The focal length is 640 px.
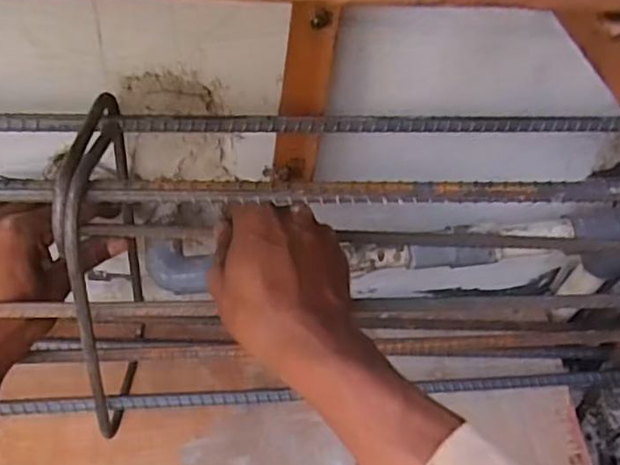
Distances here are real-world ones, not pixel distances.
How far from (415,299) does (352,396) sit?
0.346m

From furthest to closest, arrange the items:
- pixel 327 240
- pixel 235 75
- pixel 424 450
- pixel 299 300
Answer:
pixel 235 75 → pixel 327 240 → pixel 299 300 → pixel 424 450

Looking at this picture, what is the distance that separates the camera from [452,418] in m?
0.301

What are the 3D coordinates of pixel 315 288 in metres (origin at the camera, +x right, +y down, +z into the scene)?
(0.003, 0.031, 0.352)

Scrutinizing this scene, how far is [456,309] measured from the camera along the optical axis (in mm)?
645

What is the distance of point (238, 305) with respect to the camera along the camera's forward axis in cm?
35.3

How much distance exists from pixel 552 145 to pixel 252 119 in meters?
0.245

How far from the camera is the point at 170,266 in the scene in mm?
469

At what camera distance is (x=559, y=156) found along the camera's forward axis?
21.26 inches

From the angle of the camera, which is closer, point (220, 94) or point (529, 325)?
point (220, 94)

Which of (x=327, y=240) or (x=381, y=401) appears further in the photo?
(x=327, y=240)

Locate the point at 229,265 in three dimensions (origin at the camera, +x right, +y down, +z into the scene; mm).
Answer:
(-46, 19, 366)

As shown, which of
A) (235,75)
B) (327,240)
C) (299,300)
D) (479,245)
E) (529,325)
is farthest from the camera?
(529,325)

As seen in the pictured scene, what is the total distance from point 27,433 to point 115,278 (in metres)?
0.148

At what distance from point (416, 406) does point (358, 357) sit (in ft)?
0.122

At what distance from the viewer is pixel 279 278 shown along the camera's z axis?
350 millimetres

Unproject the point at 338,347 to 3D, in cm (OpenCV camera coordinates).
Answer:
(1.5, 5.8, 32.3)

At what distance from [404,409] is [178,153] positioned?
0.271 metres

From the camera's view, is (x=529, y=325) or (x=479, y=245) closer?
(x=479, y=245)

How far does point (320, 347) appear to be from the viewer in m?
0.323

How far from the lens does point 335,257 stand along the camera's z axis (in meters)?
0.384

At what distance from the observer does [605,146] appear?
1.762 feet

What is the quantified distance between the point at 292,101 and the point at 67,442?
0.317 m
